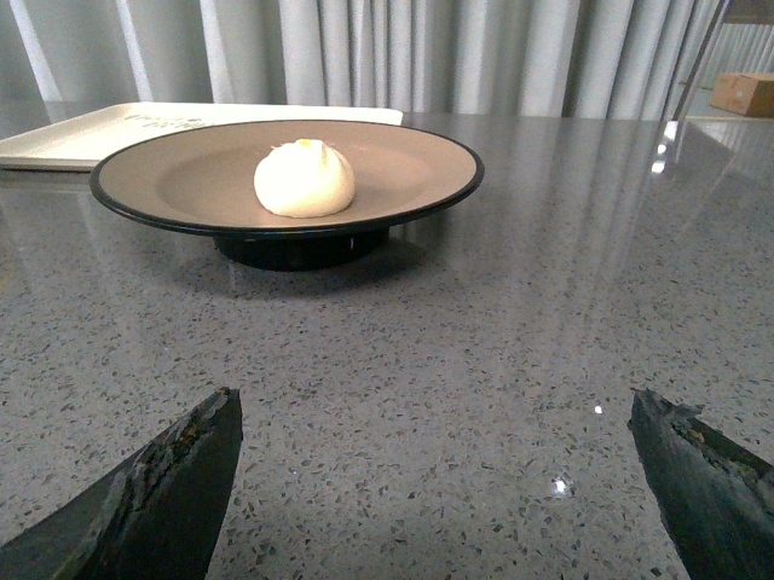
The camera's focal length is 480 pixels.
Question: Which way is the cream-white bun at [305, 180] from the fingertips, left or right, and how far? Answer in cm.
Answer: 5.2 cm left

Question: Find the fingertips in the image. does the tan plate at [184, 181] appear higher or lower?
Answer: Higher

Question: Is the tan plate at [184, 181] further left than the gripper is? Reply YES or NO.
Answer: YES

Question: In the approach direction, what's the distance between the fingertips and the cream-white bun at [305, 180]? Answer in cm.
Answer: Approximately 17.7 cm

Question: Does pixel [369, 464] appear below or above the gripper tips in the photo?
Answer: Below

